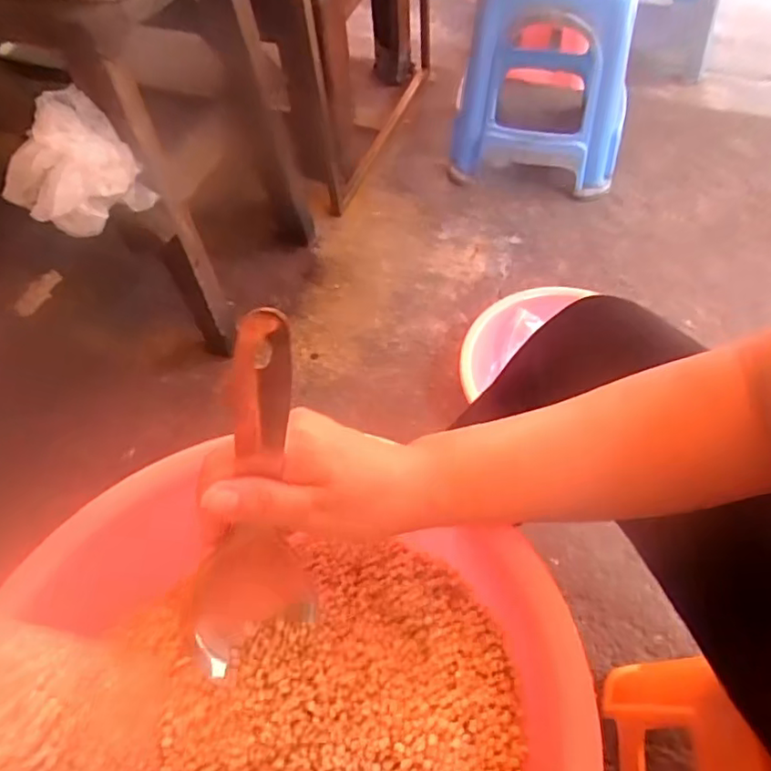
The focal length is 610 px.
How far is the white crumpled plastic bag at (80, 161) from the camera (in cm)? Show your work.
Endpoints: (44, 91), (135, 213)
True span ≈ 18.0 cm
Apparent span = √((135 − 44)² + (213 − 91)²) = 152 px
Distance = focal length × true span ÷ apparent span = 610 × 18.0 ÷ 152 = 72.2 cm
